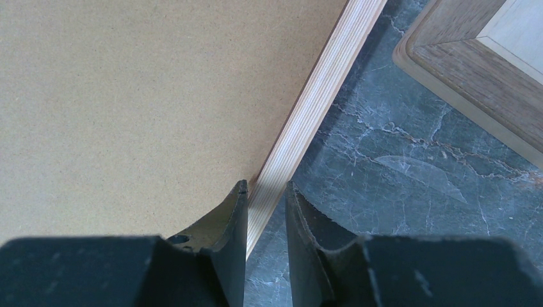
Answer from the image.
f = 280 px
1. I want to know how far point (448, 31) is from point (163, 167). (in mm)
160 millimetres.
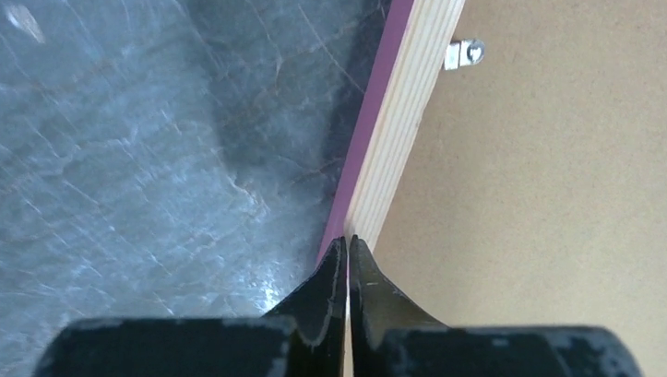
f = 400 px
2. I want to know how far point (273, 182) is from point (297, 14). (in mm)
62 millimetres.
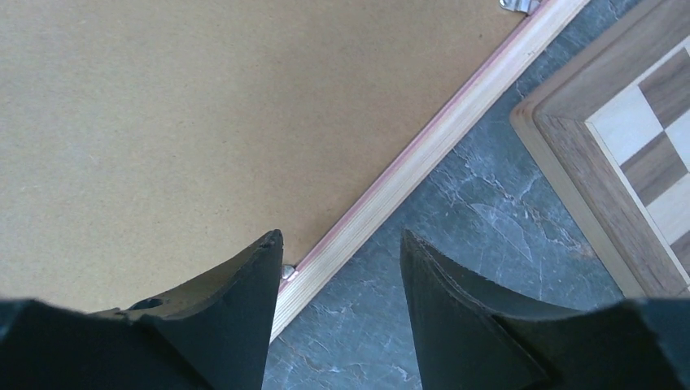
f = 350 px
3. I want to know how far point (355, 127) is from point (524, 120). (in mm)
91 millimetres.
